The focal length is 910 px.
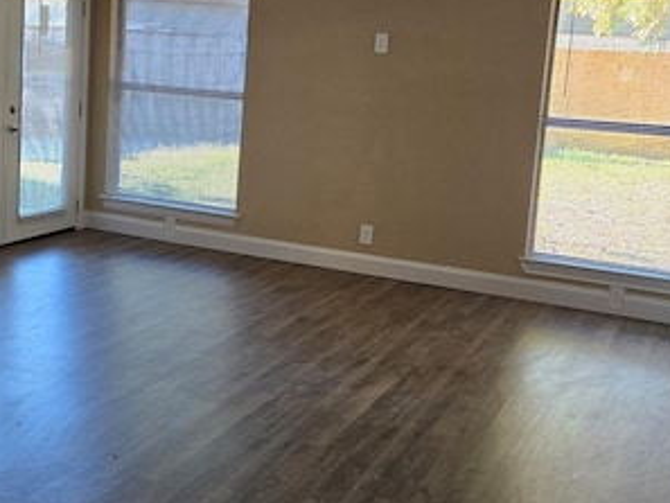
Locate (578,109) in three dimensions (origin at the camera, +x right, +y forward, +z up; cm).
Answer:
(151, 584, 90)

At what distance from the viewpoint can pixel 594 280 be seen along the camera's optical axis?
19.6 feet

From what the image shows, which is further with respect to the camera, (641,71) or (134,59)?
(134,59)

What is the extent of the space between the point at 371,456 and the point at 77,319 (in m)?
2.05

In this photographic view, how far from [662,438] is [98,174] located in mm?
4670

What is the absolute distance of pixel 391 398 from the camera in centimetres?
433

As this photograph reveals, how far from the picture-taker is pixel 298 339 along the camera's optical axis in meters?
5.01

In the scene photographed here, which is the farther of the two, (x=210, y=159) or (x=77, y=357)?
(x=210, y=159)

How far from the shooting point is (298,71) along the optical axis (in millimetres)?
6396

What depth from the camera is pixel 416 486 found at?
138 inches

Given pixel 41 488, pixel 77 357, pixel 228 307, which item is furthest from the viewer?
pixel 228 307

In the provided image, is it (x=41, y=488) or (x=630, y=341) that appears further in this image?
(x=630, y=341)

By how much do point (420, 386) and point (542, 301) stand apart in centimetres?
188

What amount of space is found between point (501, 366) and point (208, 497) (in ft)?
6.91

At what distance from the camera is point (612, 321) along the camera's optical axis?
5830 mm

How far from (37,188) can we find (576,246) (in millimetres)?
3862

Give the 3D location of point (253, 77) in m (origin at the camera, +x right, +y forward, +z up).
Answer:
(-0.59, 6.53, 1.27)

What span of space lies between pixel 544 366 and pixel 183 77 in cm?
344

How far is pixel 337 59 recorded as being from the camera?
6.28 m

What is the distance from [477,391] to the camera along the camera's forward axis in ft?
14.8

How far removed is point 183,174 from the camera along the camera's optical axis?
6933 millimetres

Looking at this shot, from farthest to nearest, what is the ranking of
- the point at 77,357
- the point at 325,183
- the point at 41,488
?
the point at 325,183 > the point at 77,357 > the point at 41,488

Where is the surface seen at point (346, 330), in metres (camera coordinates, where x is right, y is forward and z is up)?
(0.05, 5.26, -0.44)
